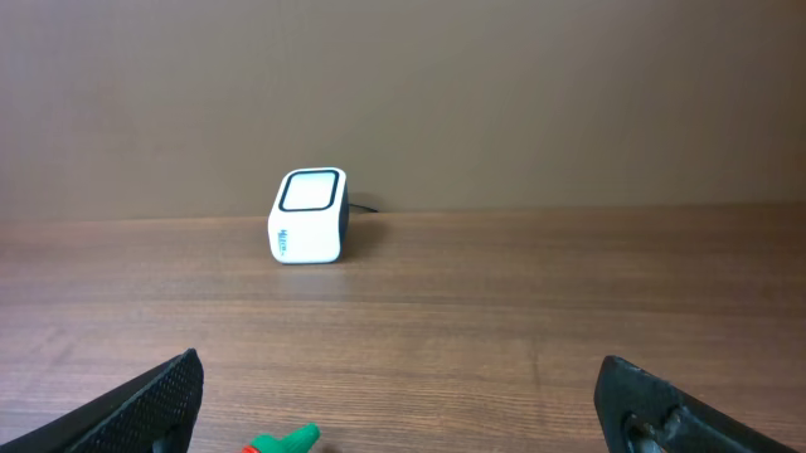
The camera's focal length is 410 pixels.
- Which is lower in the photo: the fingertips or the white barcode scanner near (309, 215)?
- The fingertips.
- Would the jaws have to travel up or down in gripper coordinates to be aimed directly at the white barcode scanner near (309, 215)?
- Down.
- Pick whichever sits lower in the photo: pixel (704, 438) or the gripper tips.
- Pixel (704, 438).
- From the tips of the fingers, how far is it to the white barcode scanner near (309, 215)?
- 42.2 centimeters.
